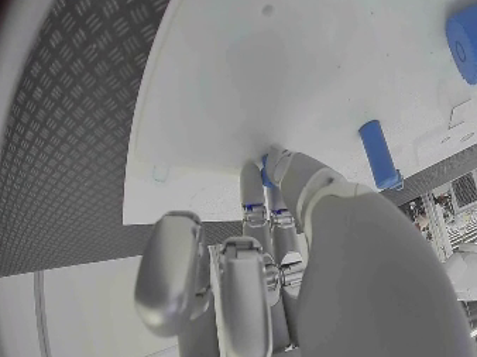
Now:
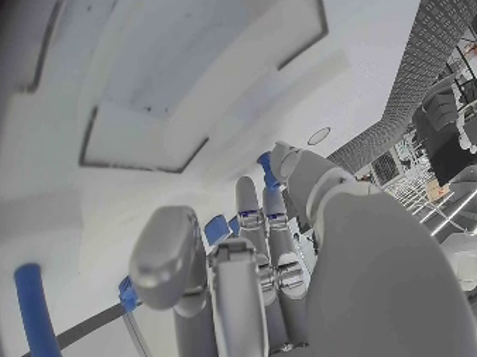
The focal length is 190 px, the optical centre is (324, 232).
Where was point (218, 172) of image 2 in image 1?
[432, 131]
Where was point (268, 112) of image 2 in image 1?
[469, 110]
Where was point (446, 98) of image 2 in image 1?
out of view
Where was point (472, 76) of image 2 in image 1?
out of view
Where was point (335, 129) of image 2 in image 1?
[474, 131]
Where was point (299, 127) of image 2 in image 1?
[467, 123]
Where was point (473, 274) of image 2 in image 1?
out of view
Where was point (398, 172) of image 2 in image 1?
out of view
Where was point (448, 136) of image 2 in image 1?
out of view
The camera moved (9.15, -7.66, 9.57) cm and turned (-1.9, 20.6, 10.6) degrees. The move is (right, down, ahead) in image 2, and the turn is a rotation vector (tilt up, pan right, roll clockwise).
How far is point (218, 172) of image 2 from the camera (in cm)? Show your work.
Match in image 1: (432, 131)
Lens distortion: too large to triangulate
Depth ≈ 9.8 cm
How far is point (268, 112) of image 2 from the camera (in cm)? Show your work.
Match in image 1: (469, 110)
Lens distortion: too large to triangulate
Depth ≈ 8.1 cm
